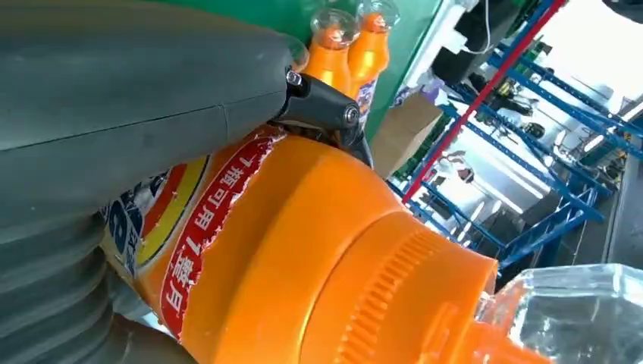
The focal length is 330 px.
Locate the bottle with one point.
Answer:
[318, 257]

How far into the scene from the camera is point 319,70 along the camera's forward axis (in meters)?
0.452

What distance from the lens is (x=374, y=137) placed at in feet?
3.411
